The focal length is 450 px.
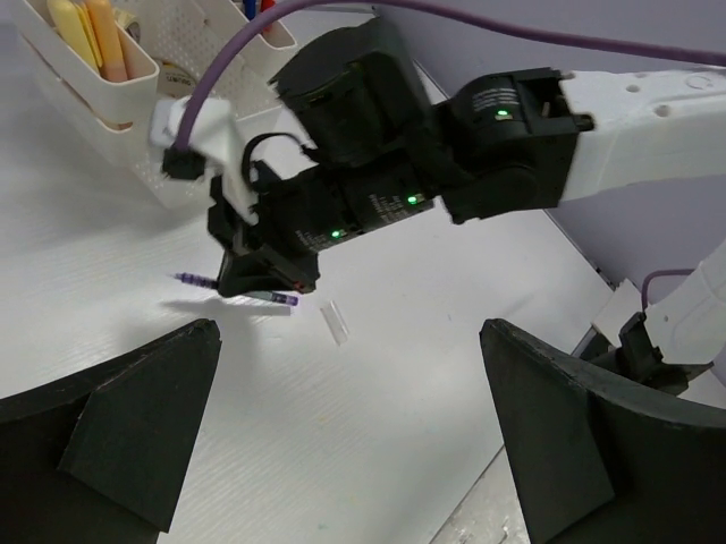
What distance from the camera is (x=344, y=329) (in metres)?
0.45

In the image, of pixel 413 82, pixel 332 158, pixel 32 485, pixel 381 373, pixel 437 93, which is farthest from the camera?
pixel 437 93

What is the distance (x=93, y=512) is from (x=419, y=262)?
19.36 inches

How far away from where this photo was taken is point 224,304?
40.4 cm

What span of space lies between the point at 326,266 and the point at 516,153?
0.906ft

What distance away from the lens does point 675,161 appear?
0.26m

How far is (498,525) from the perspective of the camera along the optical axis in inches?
16.57

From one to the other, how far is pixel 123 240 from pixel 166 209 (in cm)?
5.4

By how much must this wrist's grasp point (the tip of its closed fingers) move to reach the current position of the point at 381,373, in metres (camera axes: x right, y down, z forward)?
(0.021, 0.080, 0.298)

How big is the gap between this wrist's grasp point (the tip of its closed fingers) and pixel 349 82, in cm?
13.2

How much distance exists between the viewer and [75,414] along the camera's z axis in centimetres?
7.9

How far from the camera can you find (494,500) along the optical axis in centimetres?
43.2

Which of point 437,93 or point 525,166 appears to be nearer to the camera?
point 525,166

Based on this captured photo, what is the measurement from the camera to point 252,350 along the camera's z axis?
394 mm

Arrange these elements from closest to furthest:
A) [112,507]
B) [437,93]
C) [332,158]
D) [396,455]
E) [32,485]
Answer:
[32,485], [112,507], [332,158], [396,455], [437,93]

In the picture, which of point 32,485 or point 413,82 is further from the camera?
point 413,82

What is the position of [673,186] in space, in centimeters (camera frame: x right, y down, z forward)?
(48.4, -14.5, 69.2)

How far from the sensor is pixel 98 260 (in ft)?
1.21

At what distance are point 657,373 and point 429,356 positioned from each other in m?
0.25

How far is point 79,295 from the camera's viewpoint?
349 mm

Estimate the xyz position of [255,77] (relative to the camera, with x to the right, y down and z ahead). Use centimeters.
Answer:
(-10.9, -19.8, 43.4)

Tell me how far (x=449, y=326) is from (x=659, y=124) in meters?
0.33

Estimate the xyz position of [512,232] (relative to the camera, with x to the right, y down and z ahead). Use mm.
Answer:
(229, -71, 695)

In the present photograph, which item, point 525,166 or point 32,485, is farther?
point 525,166

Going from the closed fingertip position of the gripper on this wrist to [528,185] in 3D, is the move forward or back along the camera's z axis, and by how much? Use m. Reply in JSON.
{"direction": "forward", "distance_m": 0.098}

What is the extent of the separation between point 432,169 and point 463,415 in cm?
30.7

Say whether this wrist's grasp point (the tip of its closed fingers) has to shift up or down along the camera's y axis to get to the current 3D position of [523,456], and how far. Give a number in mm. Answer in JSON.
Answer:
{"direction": "down", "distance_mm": 30}
